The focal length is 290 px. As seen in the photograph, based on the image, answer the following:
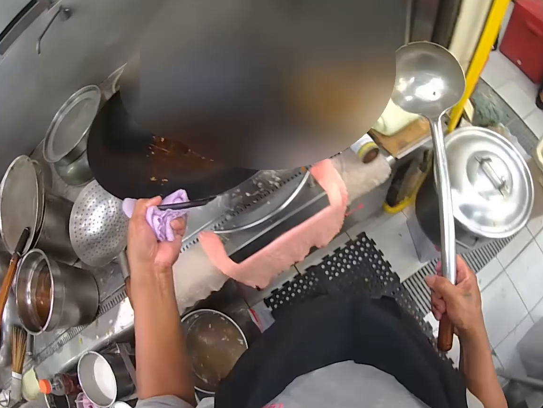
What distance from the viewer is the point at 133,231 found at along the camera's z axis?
0.371m

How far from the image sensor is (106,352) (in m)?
0.655

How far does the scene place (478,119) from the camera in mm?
1274

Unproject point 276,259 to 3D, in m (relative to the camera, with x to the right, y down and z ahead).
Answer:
(0.012, 0.142, 0.740)

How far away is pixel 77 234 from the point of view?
2.435 ft

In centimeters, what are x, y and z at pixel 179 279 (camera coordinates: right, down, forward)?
(-21.6, 17.1, 63.6)

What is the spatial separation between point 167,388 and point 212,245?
0.360 meters

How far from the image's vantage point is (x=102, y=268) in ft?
2.443

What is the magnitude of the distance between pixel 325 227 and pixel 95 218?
2.242 ft

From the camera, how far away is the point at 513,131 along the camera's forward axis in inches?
49.80

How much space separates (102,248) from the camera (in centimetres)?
75.0

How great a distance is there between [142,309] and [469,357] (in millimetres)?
486

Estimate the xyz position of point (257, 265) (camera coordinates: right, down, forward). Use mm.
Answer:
(-36, 150, 699)

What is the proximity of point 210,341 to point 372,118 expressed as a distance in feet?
2.744

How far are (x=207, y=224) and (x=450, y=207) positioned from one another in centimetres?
56.0

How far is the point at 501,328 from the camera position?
3.287 feet

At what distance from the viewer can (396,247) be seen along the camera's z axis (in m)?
1.262
